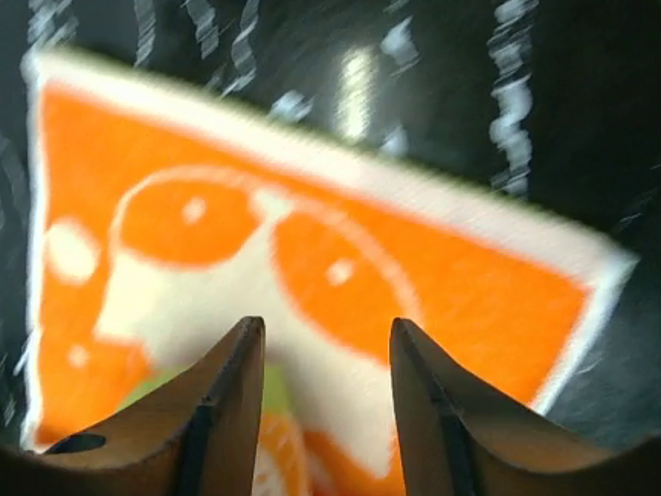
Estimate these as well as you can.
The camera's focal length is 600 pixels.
[request] What is the true 3D distance from the point at column 475, row 64 to the point at column 112, row 330? Reply in plain English.
[reply] That's roughly 20.5 cm.
[request] What is the true 3D distance from the point at column 637, row 252 to the point at column 487, row 115? Reply in plain English.
[reply] That's roughly 6.1 cm.
[request] What is the true 3D distance from the point at column 547, row 255 to the point at column 362, row 428? Reply in plain English.
[reply] That's roughly 10.5 cm.
[request] Tell me which of the point at column 362, row 428 and the point at column 487, row 115 sits nearer to the lens. Reply in plain English.
[reply] The point at column 487, row 115 is nearer the lens.
[request] Tell which is farther away: the point at column 112, row 330 or the point at column 64, row 487. Reply in plain English.
[reply] That would be the point at column 112, row 330.
[request] Let me know the depth of the point at column 637, row 252. Reply in plain English.
[reply] Somewhere near 17.8 cm.
[request] Quick one: depth of the point at column 475, row 64? Reply in plain English.
[reply] 18.0 cm, roughly.
